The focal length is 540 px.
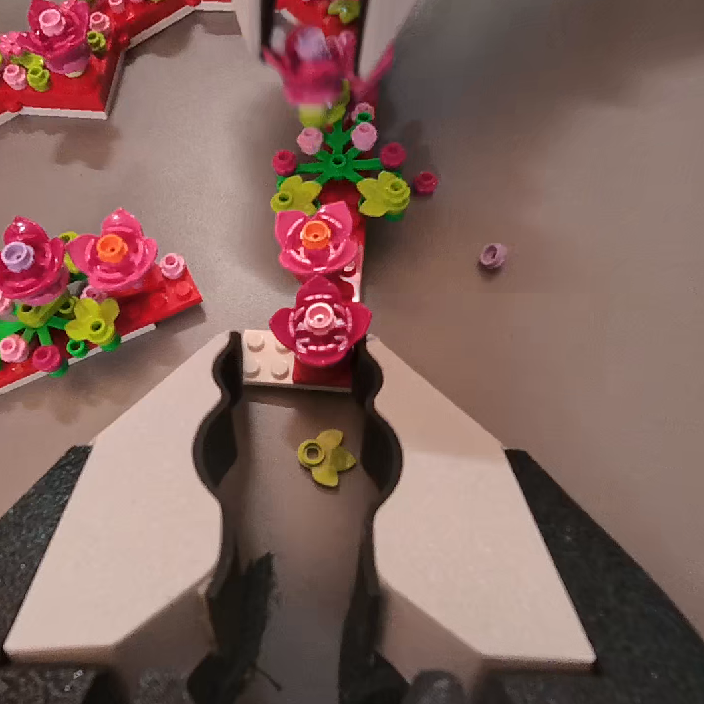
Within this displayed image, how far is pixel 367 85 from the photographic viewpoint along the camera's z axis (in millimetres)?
191

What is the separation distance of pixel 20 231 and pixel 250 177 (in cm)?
8.2

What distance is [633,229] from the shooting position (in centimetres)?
19.8

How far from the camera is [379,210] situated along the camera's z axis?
0.546 ft

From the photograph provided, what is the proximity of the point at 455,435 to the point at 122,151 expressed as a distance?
169 millimetres

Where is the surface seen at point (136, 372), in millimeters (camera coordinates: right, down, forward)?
(-69, 7, 163)

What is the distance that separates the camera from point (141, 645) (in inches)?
2.33

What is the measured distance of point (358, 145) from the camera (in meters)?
0.175

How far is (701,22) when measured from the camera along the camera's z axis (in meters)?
0.240

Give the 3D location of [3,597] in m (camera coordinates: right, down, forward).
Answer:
(-0.045, 0.032, 0.062)

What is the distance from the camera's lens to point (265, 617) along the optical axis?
0.137m

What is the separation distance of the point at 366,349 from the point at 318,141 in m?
0.081

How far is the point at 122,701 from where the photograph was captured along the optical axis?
0.060 meters

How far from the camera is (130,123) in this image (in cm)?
20.2

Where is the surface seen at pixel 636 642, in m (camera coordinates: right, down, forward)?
(0.034, 0.035, 0.066)
